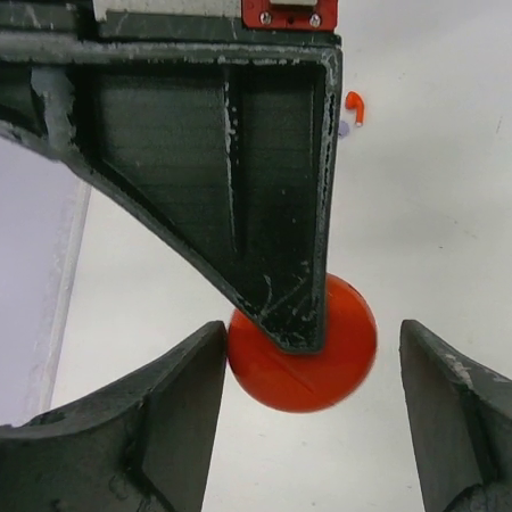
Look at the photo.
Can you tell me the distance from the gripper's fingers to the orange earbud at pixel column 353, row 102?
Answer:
29.8 cm in a straight line.
